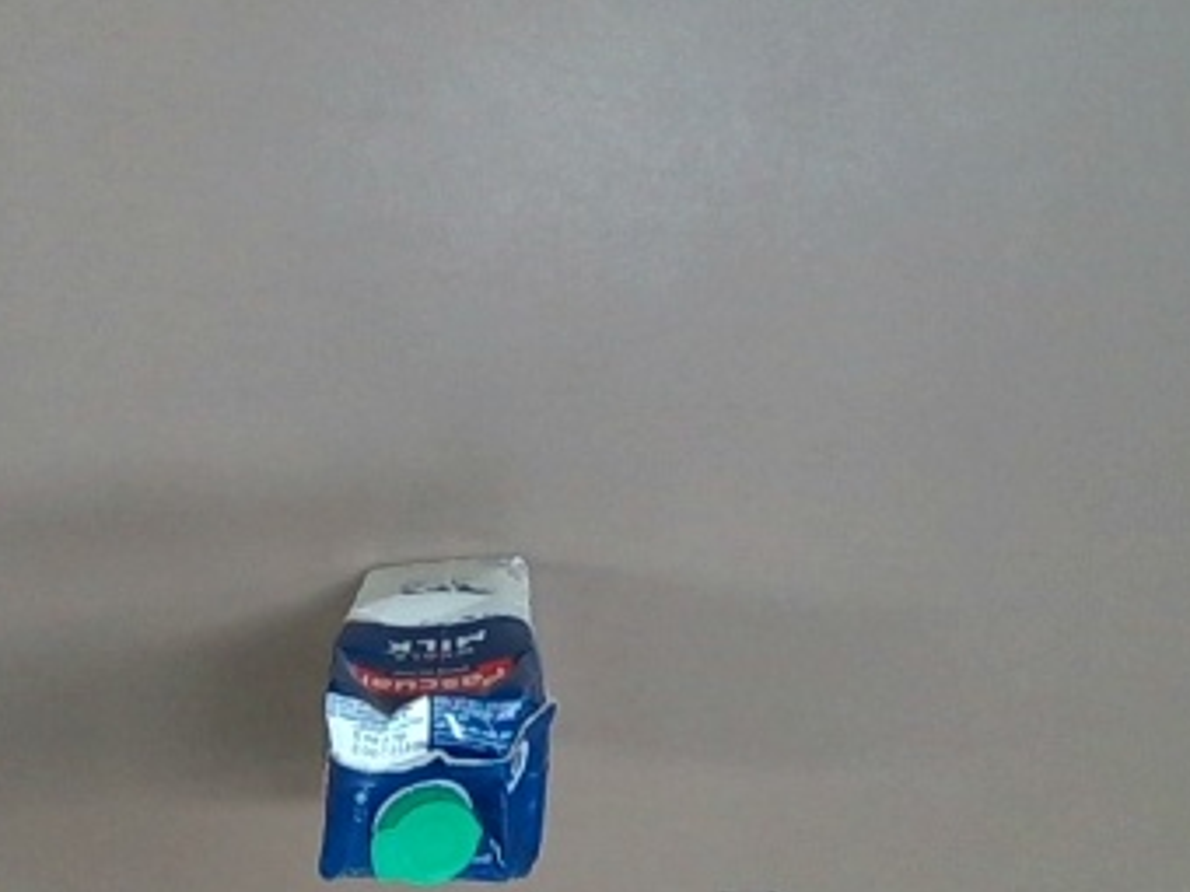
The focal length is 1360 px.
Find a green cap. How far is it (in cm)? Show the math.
Location: (414, 834)
Opposite edges: (372, 836), (484, 836)
Size in the image = 484 − 372 = 112 px
Real size ≈ 3.5 cm
Distance = focal length × real size / size in the image = 1360 × 3.5 / 112 = 42.5 cm
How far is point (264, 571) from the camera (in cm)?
61.5
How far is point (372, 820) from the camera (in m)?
0.419
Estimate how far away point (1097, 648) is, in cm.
61.3
